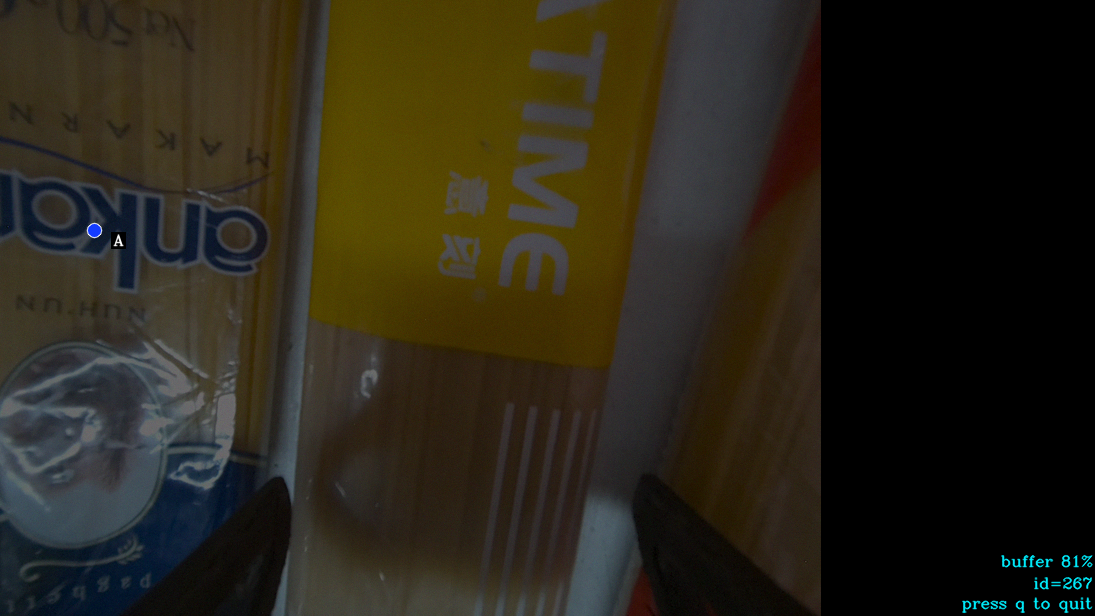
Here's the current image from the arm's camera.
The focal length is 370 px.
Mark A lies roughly 0.109m from the fingertips.
